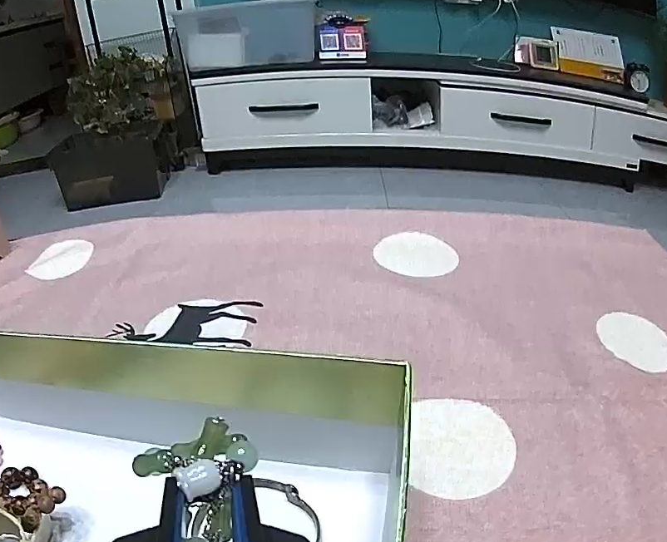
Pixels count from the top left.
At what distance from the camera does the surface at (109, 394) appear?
0.230 metres.
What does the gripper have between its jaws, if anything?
It is holding a piece of jewelry with green and pale, polished beads.
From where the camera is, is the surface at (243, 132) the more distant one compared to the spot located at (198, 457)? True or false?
True.
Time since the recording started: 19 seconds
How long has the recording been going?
19 seconds
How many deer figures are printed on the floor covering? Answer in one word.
One
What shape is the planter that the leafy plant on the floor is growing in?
The planter is boxy, with flat sides.
